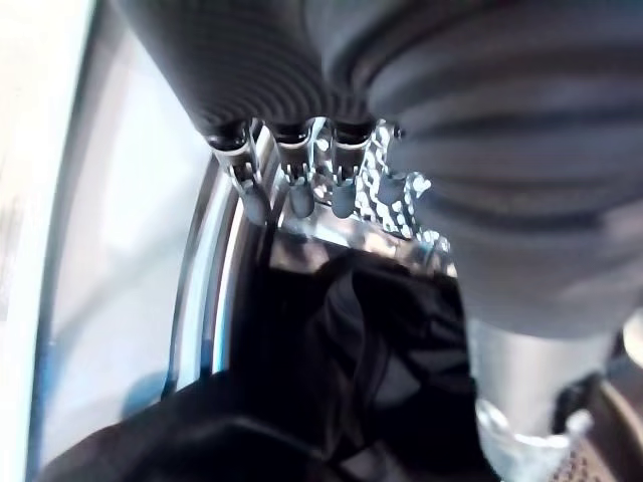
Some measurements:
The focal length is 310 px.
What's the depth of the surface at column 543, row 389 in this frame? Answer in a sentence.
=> In this image, the depth of the surface at column 543, row 389 is roughly 69 mm.
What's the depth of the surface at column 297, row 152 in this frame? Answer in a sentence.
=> In this image, the depth of the surface at column 297, row 152 is roughly 133 mm.
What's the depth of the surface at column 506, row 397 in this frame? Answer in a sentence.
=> In this image, the depth of the surface at column 506, row 397 is roughly 74 mm.
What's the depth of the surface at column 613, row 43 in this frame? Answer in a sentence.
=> In this image, the depth of the surface at column 613, row 43 is roughly 35 mm.
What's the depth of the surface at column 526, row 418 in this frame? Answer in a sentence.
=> In this image, the depth of the surface at column 526, row 418 is roughly 75 mm.
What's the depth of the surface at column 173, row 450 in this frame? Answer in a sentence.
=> In this image, the depth of the surface at column 173, row 450 is roughly 103 mm.
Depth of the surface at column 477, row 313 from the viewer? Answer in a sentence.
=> Relative to the camera, the surface at column 477, row 313 sits at a depth of 67 mm.
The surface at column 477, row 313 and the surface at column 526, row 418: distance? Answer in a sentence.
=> The segment joining the surface at column 477, row 313 and the surface at column 526, row 418 has a length of 31 mm.
